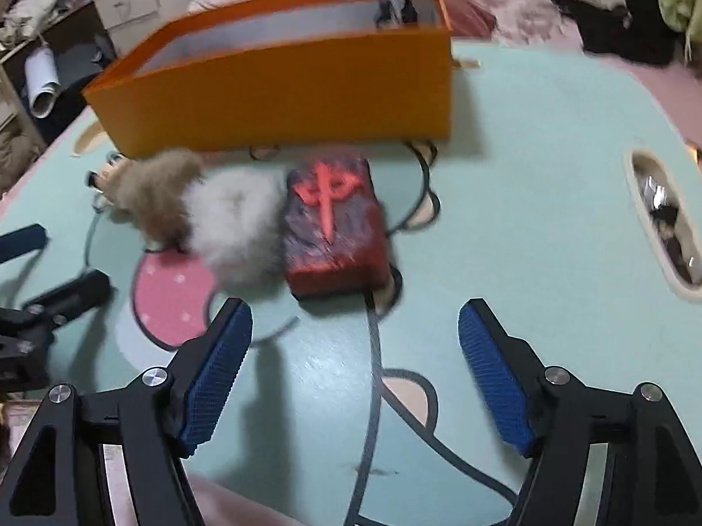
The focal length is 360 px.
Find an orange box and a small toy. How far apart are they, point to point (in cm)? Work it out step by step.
Orange box: at (295, 66), depth: about 16.1 cm
Small toy: at (333, 236), depth: about 12.4 cm
Offset in the image plane: about 8.2 cm
Depth offset = 16.1 - 12.4 = 3.7 cm
Straight-line distance = sqrt(offset in the image plane^2 + depth offset^2) = sqrt(8.2^2 + 3.7^2) = 9.0 cm
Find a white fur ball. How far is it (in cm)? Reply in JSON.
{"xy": [234, 210], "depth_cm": 13.5}
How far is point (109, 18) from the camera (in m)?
1.050
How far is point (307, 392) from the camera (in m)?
0.112
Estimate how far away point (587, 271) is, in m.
0.124
